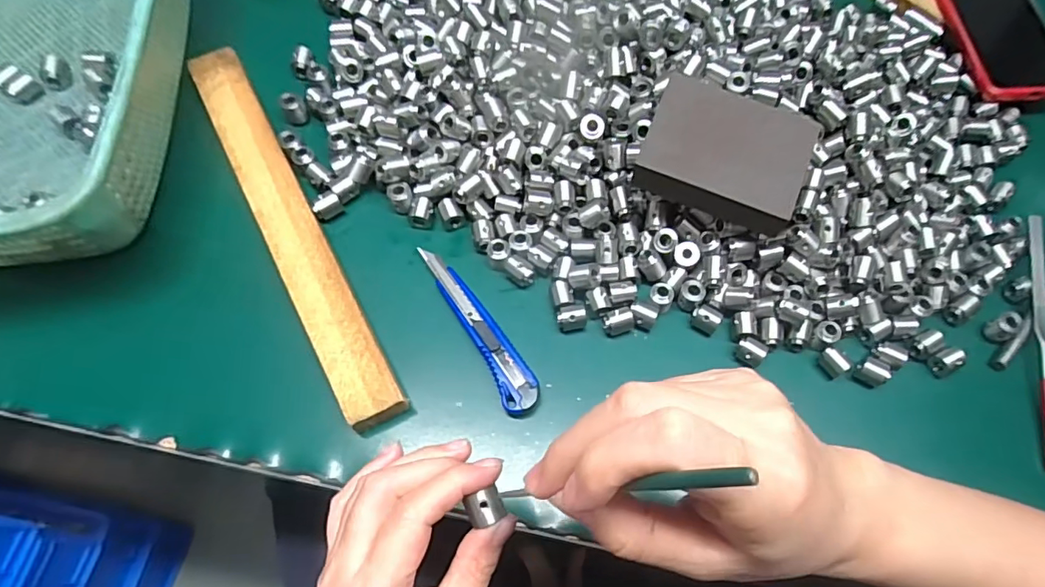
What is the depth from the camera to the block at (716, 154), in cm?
33.8
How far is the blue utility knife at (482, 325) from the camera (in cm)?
35.3
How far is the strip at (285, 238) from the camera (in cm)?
36.9
